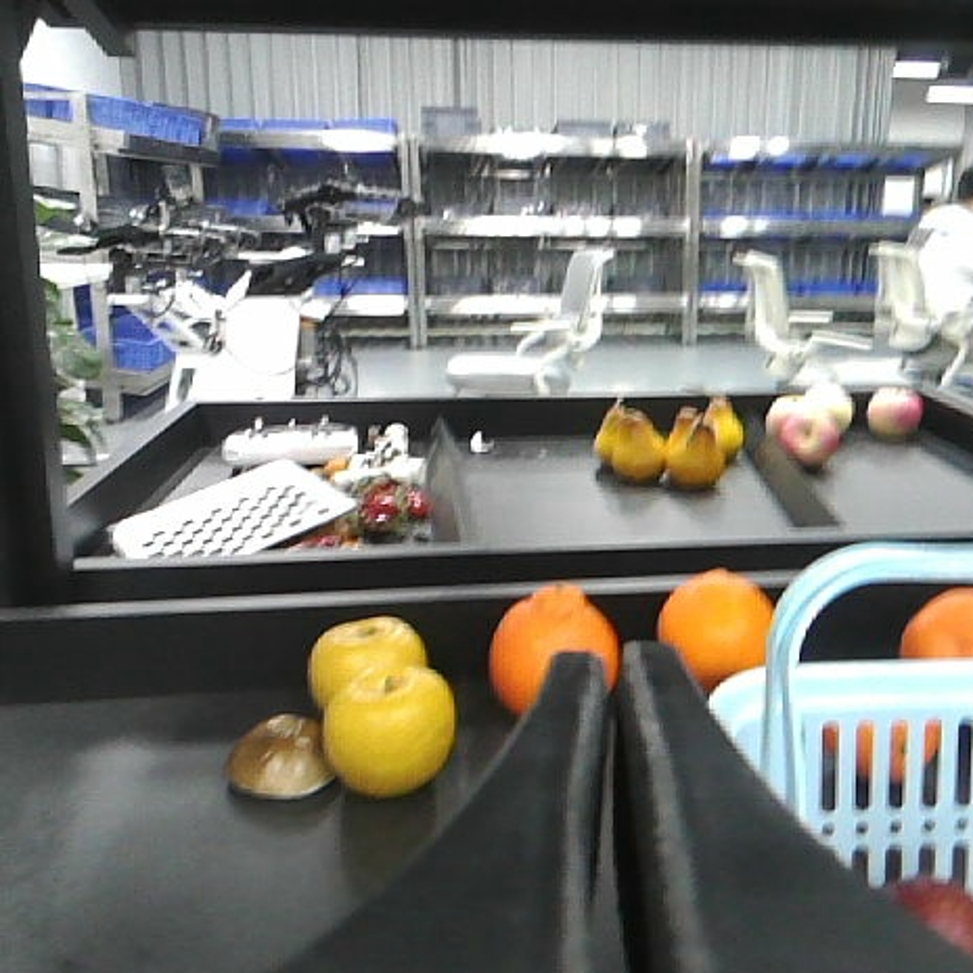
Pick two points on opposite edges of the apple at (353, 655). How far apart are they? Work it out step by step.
Actual span ≈ 7.6 cm
Endpoints: (308, 676), (413, 630)
Apparent span = √((413 − 308)² + (676 − 630)²) = 115 px
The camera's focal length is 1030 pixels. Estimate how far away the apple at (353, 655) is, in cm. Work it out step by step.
Depth = focal length × actual span ÷ apparent span = 1030 × 7.6 ÷ 115 = 68.1 cm
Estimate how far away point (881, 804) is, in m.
0.482
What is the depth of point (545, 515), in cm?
121.0
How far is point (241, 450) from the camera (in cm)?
131.1
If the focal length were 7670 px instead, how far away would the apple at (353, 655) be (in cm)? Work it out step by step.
Depth = focal length × actual span ÷ apparent span = 7670 × 7.6 ÷ 115 = 506.9 cm
